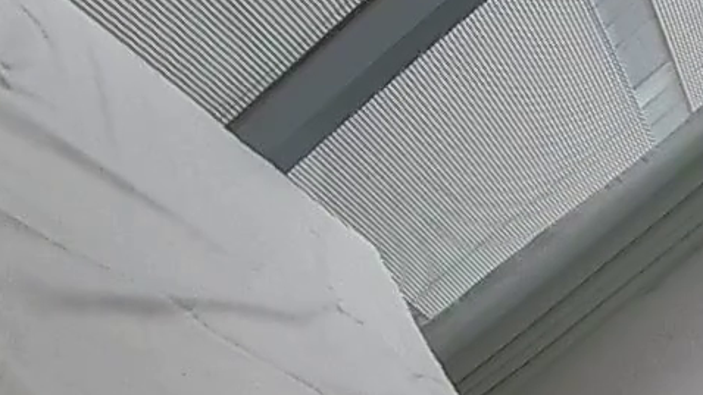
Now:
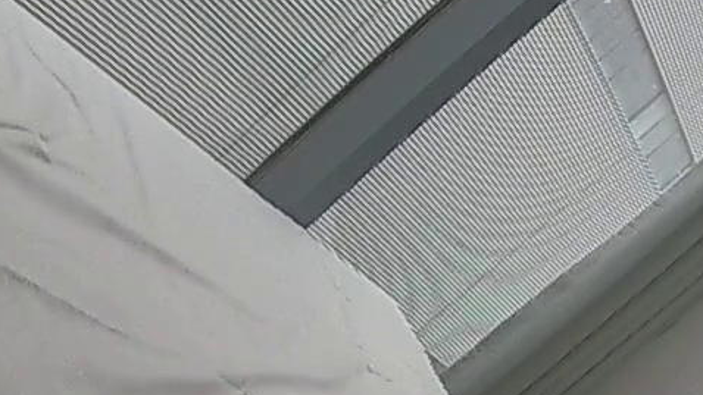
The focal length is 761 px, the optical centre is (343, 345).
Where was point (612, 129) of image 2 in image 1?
[607, 82]
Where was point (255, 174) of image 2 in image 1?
[235, 119]
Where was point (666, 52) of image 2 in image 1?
[668, 5]
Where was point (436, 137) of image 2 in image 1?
[418, 84]
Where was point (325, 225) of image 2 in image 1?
[306, 170]
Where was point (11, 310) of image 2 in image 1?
out of view
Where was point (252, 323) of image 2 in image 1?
[212, 253]
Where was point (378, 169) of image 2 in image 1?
[359, 115]
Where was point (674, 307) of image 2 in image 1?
[661, 265]
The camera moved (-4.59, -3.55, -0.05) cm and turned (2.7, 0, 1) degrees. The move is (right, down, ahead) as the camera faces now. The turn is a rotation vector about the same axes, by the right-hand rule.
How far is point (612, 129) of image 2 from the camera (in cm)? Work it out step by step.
In image 1: (607, 82)
Lens distortion: too large to triangulate
Depth ≈ 167.0 cm
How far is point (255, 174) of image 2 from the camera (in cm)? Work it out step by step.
In image 1: (235, 119)
Lens distortion: too large to triangulate
Depth ≈ 152.0 cm
